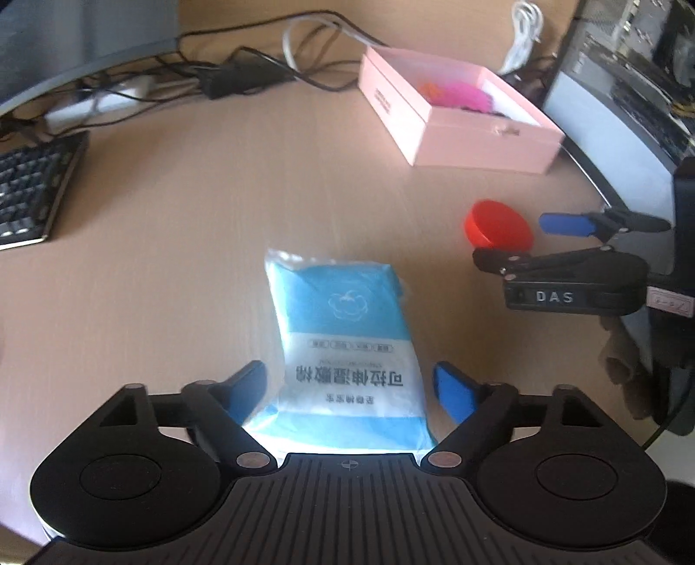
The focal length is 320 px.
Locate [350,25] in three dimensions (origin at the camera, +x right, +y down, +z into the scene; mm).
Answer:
(1, -347, 329)

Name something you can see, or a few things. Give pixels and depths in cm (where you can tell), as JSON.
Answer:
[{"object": "blue-and-white soft packet", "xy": [342, 313], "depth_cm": 14.5}, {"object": "red lid", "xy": [495, 222], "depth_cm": 24.9}, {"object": "computer case", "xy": [630, 87]}]

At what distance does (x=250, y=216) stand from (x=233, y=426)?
0.191 m

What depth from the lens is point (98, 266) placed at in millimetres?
192

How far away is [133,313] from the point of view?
0.180 metres

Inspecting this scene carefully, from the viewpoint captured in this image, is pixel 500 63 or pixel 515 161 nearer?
pixel 515 161

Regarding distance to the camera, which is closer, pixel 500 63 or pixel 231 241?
pixel 231 241

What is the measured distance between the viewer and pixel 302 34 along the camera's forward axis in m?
0.359

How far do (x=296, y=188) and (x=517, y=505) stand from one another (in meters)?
0.259

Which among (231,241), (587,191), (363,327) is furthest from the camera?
(587,191)

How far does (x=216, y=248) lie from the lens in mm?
216

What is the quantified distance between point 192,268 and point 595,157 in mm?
497

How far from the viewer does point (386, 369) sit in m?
0.134

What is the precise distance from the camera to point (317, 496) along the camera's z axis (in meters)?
0.050

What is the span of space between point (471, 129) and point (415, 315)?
194 mm

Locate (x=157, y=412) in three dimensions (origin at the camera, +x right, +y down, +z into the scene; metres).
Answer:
(-0.057, 0.037, 0.079)

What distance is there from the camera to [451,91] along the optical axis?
38.2 centimetres

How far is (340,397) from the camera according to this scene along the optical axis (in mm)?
125
